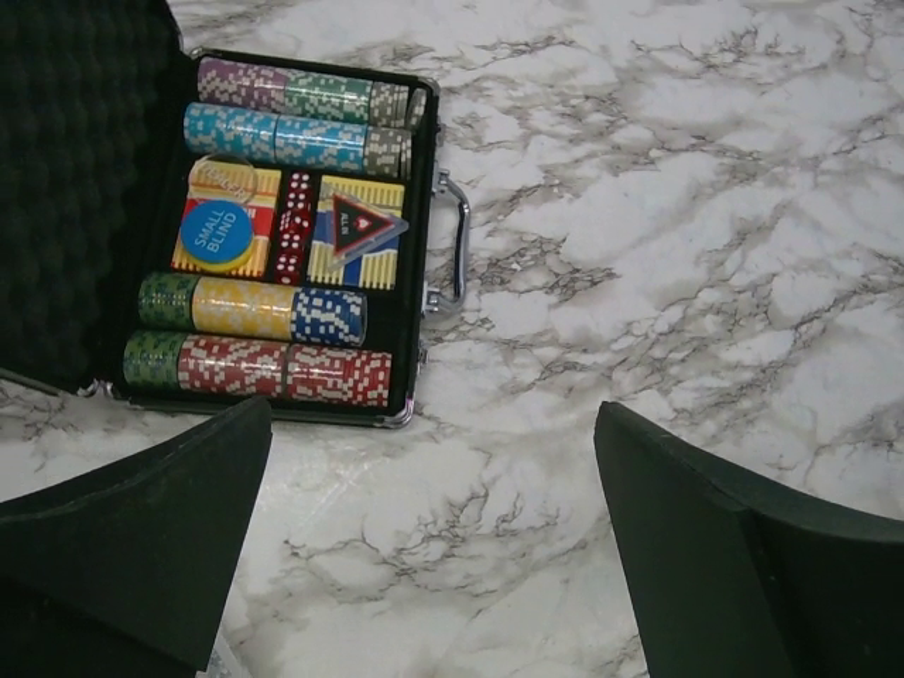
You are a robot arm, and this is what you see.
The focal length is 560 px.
1. fingers to the metal handle at 438,304 how far
Roughly is fine.
roughly 11 inches
2. Could you work out how far sideways the hand must move to line up with the black case at 99,76? Roughly is fine.
left 9 inches
3. fingertips to the black case at 99,76, forward component along the gripper's axis only? Roughly is fine.
roughly 11 inches
